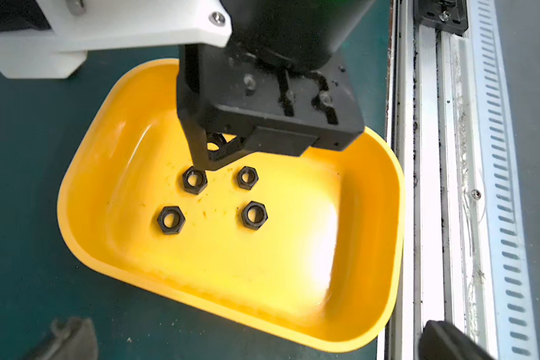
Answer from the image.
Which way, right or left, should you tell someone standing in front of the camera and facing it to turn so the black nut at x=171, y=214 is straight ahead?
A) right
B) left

A) right

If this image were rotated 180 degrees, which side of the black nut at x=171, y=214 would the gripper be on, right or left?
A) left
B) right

A) left

